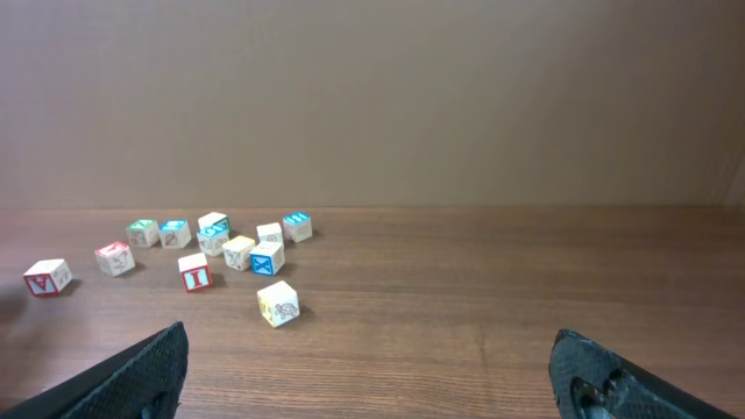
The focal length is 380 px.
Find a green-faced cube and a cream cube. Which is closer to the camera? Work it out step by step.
Green-faced cube: pixel (143, 236), depth ≈ 53.3 cm
Cream cube: pixel (239, 246), depth ≈ 47.2 cm
Depths: 47.2 < 53.3
Closer: cream cube
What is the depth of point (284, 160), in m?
0.623
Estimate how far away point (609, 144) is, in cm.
58.4
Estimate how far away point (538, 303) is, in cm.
39.6
